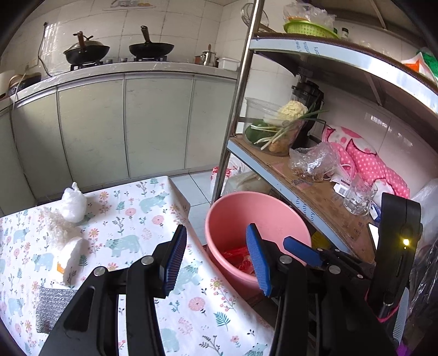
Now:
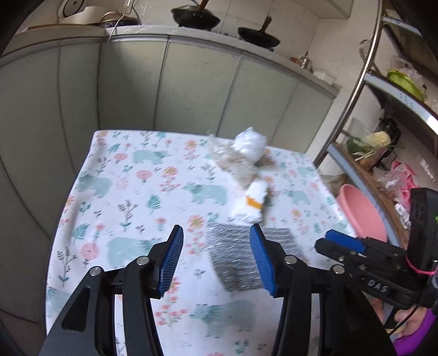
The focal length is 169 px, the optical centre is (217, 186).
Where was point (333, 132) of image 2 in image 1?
[230, 124]
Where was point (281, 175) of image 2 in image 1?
[110, 222]
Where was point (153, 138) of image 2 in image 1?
[22, 218]
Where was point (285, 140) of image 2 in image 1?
[202, 145]
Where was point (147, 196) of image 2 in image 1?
[18, 269]
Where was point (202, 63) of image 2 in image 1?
[90, 100]
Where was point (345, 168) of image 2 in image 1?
[248, 164]
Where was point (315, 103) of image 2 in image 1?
[223, 96]
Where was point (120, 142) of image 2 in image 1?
[8, 226]
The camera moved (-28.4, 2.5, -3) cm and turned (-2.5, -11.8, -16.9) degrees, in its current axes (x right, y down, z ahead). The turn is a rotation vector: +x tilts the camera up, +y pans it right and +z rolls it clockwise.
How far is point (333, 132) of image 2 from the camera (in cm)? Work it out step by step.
Match in image 1: (230, 124)
Lens distortion: too large to triangulate
Depth ≈ 59.4 cm
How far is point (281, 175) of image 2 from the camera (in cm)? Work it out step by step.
Match in image 1: (110, 222)
Lens distortion: too large to triangulate
Depth ≈ 33.6 cm
